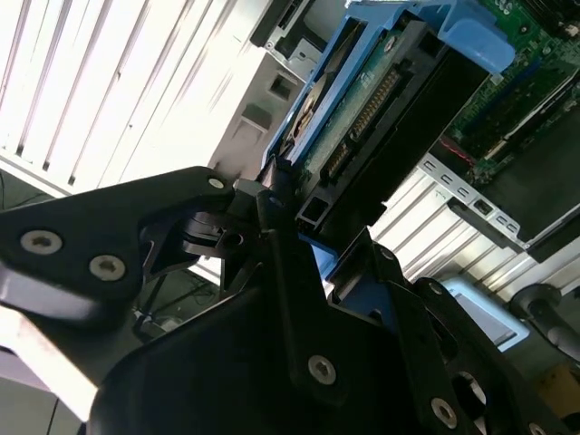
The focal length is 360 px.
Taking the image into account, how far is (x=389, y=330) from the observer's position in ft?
0.292

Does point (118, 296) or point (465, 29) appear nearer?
point (118, 296)

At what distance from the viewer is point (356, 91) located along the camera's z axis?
0.420ft

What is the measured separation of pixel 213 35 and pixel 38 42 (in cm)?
22.2

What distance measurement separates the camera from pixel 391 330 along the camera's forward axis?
89 mm

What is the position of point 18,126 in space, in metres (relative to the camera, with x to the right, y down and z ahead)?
(-0.383, -0.127, 0.505)

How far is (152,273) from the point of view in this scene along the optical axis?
3.84 inches

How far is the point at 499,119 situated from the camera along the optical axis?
1.350ft

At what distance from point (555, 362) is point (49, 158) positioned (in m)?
2.462

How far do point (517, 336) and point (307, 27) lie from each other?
2.086ft

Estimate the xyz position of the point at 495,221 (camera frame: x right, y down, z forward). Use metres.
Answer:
(0.202, 0.006, 0.348)

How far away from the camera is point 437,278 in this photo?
1.981 ft

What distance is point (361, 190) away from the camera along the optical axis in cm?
12.5

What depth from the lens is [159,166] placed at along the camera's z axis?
20.71 inches

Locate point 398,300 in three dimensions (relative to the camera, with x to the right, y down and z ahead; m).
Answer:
(0.030, 0.023, 0.096)

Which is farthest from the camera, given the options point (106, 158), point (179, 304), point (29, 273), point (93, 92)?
point (179, 304)

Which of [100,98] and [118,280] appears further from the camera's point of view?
[100,98]

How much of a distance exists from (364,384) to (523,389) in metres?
0.048

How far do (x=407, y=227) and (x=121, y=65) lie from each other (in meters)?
0.462

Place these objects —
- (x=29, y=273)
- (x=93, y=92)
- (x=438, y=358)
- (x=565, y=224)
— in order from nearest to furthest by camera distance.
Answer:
(x=29, y=273), (x=438, y=358), (x=565, y=224), (x=93, y=92)

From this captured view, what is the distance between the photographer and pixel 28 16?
431mm

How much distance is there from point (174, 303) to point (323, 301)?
1741mm
